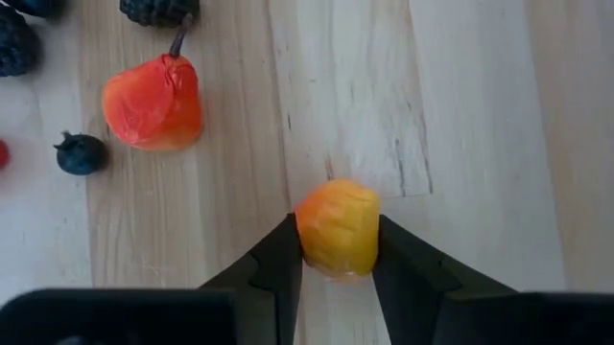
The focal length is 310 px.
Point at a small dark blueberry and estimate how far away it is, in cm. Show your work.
Position in the image: (82, 149)
Opposite edges: (77, 175), (84, 134)
Size in the image = sqrt((84 - 77)^2 + (175 - 134)^2) = 42 px
True size: about 1.5 cm
Depth = focal length * true size / size in the image = 310 * 1.5 / 42 = 11.1 cm
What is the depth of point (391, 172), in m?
0.12
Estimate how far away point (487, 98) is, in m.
0.12
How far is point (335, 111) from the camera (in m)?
0.12
